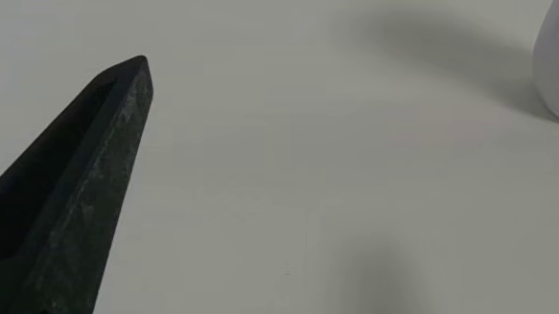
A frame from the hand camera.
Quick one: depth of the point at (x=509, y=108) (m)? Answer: About 0.238m
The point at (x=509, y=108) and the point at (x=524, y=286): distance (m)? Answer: About 0.079m
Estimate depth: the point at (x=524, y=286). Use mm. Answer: About 188mm
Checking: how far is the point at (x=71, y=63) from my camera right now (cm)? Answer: About 28.4cm
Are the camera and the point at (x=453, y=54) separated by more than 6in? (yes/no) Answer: Yes
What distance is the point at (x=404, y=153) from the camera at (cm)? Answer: About 22.8cm
